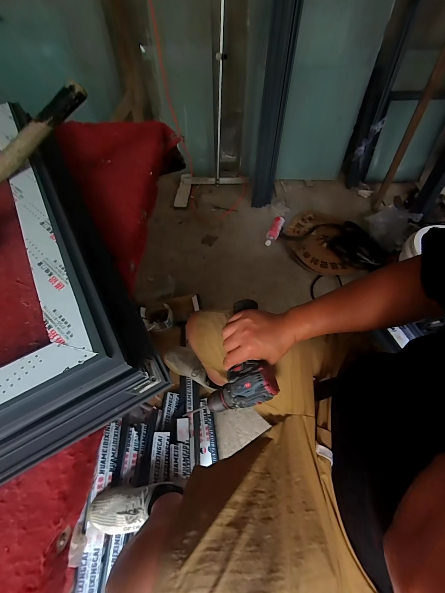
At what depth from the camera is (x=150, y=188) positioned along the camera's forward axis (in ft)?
1.489

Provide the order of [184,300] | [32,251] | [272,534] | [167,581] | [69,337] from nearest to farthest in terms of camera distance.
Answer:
[69,337] → [32,251] → [167,581] → [272,534] → [184,300]

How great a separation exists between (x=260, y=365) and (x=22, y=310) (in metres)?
0.365

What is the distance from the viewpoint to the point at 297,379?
0.485 metres

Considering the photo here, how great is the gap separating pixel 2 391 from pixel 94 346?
0.073 meters

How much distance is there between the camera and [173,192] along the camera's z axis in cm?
178.9

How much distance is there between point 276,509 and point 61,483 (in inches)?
12.18

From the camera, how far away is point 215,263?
1.414 m

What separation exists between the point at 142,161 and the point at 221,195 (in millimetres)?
1368

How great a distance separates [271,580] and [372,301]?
40.4 centimetres

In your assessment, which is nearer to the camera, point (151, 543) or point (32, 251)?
point (32, 251)

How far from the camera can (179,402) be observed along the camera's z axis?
0.983 meters

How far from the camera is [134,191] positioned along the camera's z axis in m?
0.421

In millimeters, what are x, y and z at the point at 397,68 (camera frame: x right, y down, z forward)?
(1035, -1344, 1480)

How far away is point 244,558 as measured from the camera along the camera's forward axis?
12.93 inches

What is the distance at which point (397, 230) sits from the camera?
139.7cm

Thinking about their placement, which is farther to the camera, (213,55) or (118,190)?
(213,55)

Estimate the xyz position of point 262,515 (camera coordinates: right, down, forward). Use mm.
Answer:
(59, 323, 370)

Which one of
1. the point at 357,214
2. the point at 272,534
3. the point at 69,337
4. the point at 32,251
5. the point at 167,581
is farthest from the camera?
the point at 357,214

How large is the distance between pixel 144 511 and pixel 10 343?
657 millimetres

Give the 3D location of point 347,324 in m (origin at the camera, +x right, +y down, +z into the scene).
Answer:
(0.220, 0.050, 0.440)

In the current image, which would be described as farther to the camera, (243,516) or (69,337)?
(243,516)

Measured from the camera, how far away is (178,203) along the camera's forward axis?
182.4 centimetres
